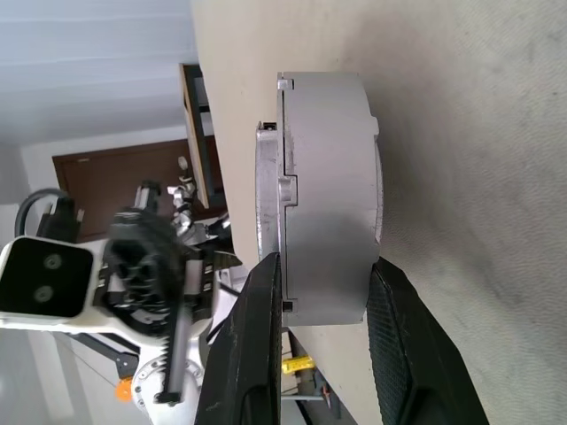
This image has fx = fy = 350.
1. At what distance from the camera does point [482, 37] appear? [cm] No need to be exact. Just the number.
8
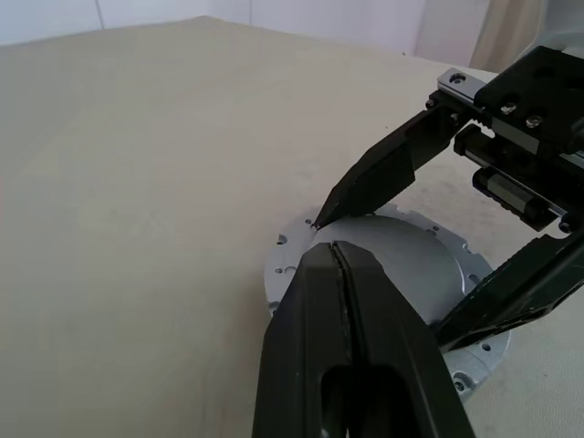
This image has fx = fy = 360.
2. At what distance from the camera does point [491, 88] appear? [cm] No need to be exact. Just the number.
13
